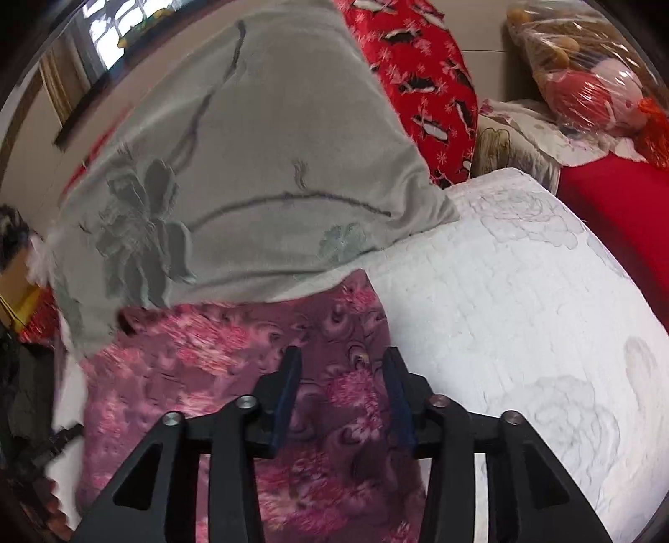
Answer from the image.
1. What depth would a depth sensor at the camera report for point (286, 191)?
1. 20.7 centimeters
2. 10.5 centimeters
1
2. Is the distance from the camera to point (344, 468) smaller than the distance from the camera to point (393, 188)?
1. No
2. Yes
2
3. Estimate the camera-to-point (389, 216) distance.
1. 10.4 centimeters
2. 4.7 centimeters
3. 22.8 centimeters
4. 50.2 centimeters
3
